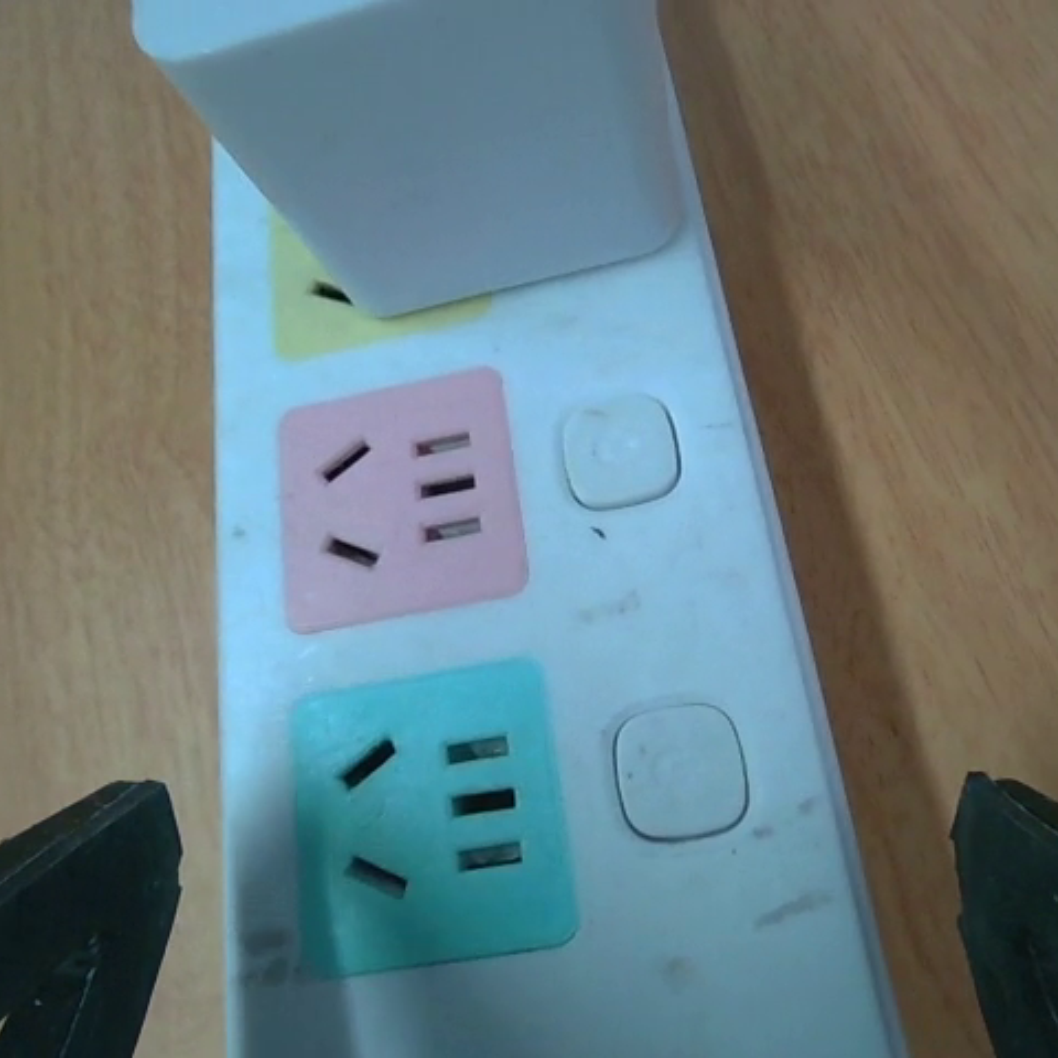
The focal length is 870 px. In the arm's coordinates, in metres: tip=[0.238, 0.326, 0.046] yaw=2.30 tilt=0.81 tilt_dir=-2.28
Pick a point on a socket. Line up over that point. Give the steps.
Socket: pixel (433, 825)
Where the gripper would land: (570, 830)
Offset right in the picture ≈ -0.017 m
Offset up in the picture ≈ 0.000 m
Picture right, in the arm's axes = (cos(yaw), sin(yaw)) = (cos(2.30), sin(2.30)) = (-0.666, 0.746)
Picture up, in the arm's axes = (-sin(yaw), cos(yaw)) = (-0.746, -0.666)
Move = offset right × picture right + offset up × picture up = -0.017 × (-0.666, 0.746) + 0.000 × (-0.746, -0.666) = (0.011, -0.013) m
Target = tip + move = (0.238, 0.326) + (0.011, -0.013) = (0.249, 0.313) m
Distance to move = √(0.011² + (-0.013)²) = 0.017 m
Lined up already (within 0.02 m)? 0.017 < 0.02, so yes
